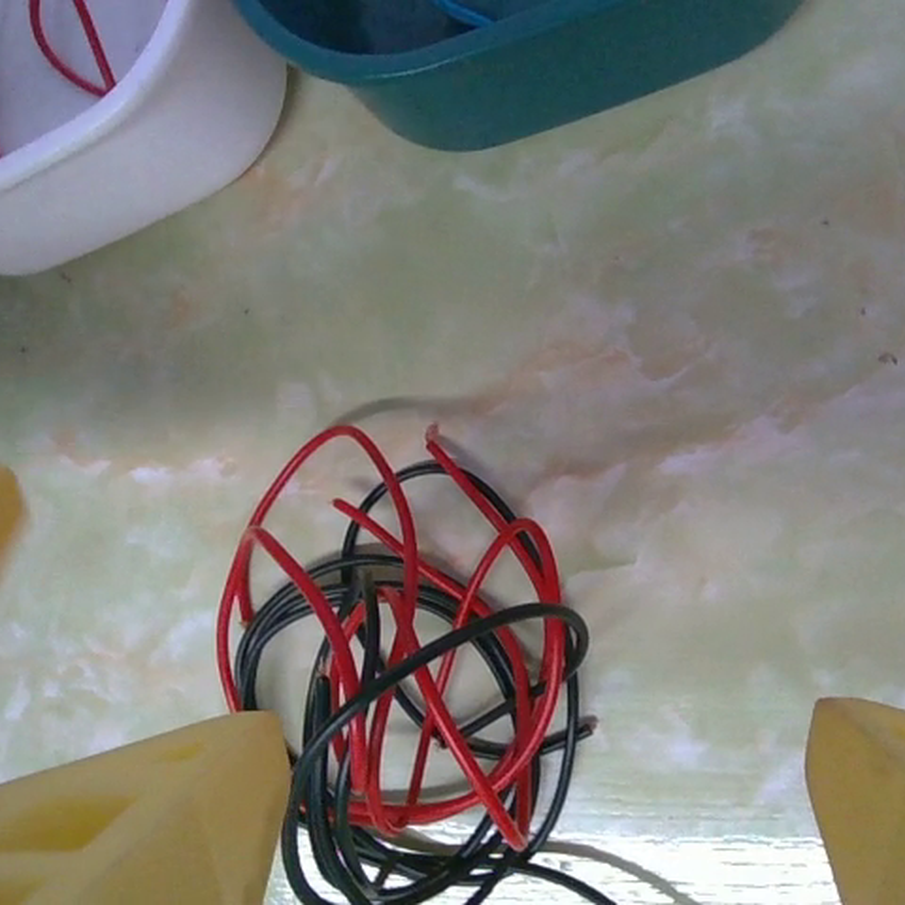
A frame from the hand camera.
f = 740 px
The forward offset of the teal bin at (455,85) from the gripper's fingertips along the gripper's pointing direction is 12.7cm.
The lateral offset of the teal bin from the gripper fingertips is 2.1cm to the left.
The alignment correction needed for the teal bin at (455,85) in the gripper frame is 2.1cm to the left and 7.9cm up.
